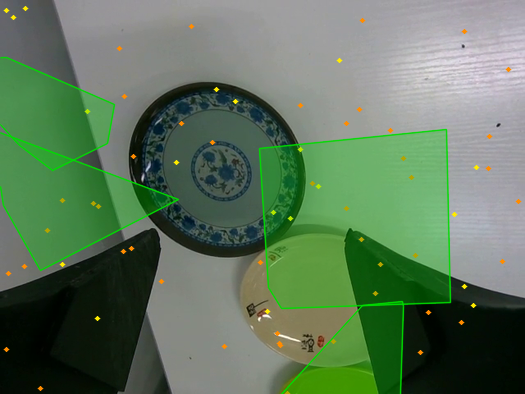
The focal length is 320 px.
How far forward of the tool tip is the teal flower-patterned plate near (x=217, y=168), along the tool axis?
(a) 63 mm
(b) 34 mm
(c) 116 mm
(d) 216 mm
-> (c) 116 mm
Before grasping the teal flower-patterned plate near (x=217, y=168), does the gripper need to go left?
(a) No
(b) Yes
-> (b) Yes
